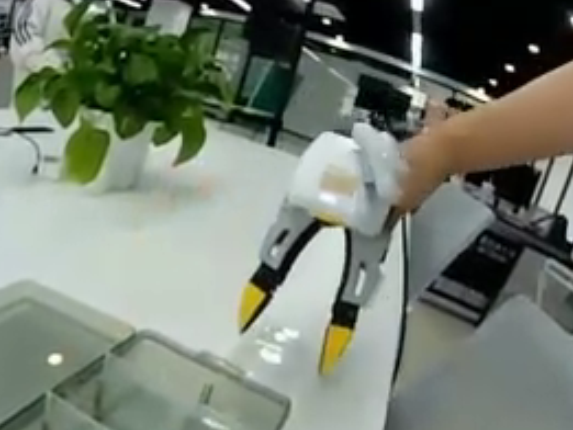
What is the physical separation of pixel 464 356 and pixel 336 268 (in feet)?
1.178

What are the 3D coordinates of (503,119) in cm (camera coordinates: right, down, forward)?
(19.5, -9.0, 37.7)

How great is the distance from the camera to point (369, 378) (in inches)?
17.10

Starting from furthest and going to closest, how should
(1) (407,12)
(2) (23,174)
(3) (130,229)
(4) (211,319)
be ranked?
1. (1) (407,12)
2. (2) (23,174)
3. (3) (130,229)
4. (4) (211,319)

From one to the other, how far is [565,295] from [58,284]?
2.520m

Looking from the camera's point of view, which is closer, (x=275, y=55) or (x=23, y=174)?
(x=23, y=174)

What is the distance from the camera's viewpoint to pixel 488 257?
2.882m

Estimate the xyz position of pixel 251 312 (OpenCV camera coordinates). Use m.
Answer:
(-0.030, 0.084, 0.393)

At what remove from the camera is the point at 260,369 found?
384 millimetres

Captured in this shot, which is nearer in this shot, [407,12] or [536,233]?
[536,233]

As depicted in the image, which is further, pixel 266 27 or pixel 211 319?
pixel 266 27

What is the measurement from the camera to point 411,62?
5.761 meters

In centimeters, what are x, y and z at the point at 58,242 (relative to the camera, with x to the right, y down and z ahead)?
(-26.0, 2.6, 48.3)

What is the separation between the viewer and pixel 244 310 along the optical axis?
1.295 feet

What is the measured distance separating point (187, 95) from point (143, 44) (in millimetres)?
108

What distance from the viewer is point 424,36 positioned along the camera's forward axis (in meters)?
5.136

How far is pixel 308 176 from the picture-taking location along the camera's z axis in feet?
1.073

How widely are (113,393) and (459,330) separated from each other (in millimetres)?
2908

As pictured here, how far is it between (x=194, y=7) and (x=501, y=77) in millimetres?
3918

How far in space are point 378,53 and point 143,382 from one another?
5989 millimetres

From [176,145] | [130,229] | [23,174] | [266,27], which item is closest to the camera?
[130,229]

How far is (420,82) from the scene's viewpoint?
5468 millimetres

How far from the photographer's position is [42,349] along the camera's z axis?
10.58 inches
